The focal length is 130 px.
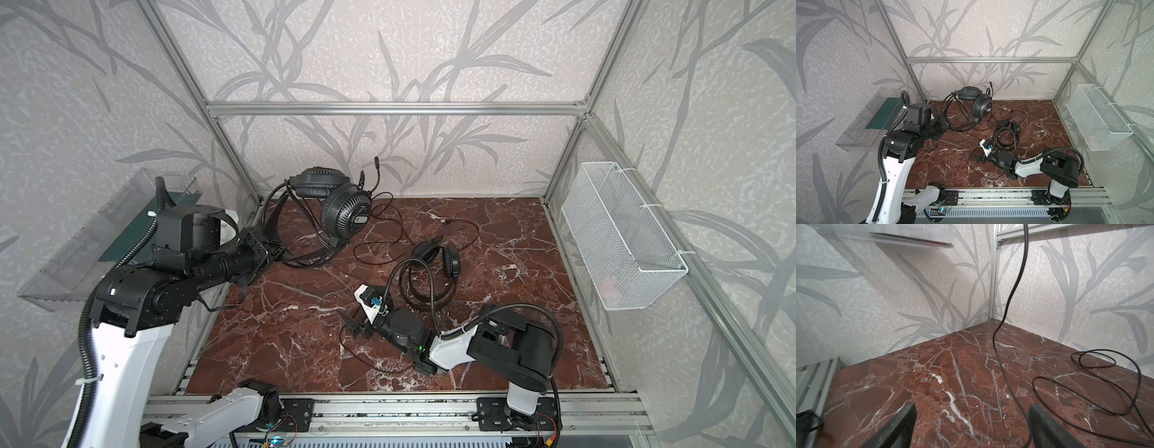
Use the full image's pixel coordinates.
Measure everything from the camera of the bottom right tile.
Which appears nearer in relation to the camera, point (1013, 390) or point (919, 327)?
point (1013, 390)

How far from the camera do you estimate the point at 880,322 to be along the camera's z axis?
18.92 inches

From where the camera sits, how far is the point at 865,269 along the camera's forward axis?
40.7 cm

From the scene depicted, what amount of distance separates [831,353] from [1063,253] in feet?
2.900

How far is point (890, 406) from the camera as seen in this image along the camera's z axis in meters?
0.283

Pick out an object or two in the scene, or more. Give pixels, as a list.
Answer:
- cable there [999,361]

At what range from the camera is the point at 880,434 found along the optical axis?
0.065 metres

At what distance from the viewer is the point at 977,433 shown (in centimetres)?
23.5

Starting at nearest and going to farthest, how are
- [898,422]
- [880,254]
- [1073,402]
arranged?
[898,422]
[1073,402]
[880,254]

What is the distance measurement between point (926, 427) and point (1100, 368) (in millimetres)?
511

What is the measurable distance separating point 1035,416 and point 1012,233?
68.9 centimetres

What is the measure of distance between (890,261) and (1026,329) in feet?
2.136

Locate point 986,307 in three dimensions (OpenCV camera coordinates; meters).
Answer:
(0.103, -0.171, 0.788)

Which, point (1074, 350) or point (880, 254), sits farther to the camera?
point (1074, 350)

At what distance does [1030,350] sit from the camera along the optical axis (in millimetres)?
466

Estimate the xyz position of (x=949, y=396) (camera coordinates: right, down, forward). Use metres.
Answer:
(-0.051, 0.135, 0.303)

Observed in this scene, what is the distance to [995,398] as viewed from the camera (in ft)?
0.982

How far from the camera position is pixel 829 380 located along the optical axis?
348 millimetres
